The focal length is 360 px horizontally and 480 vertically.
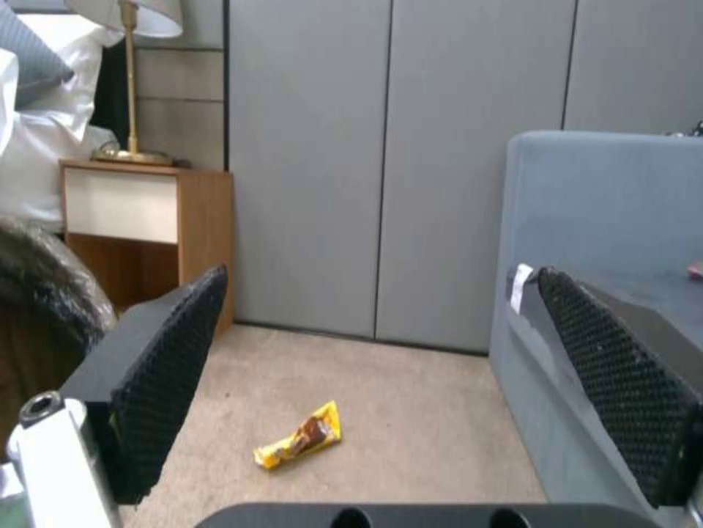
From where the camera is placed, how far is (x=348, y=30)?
1.17 meters

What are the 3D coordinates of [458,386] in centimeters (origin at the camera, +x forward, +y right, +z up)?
(108.5, 32.9, -27.3)

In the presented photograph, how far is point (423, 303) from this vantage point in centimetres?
128.3

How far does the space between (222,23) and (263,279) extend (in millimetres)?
681

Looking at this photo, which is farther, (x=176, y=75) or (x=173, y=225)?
(x=176, y=75)

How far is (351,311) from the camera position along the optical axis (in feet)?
4.38

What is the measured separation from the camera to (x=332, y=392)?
39.82 inches

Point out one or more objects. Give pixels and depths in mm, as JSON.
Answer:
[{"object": "yellow snack packet", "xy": [300, 438], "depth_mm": 760}]

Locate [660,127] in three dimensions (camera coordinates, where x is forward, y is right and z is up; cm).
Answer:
(105.1, 91.4, 30.3)

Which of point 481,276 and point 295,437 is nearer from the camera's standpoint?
point 295,437

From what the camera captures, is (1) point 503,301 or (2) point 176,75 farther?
(2) point 176,75

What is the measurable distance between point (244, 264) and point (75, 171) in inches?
21.74

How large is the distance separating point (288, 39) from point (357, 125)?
0.32 metres

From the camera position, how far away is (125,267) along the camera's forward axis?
1331 millimetres

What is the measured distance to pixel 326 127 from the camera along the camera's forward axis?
1231mm

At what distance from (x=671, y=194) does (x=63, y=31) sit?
1811mm

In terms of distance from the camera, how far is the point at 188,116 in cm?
130.9

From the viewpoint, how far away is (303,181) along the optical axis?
1.28 metres
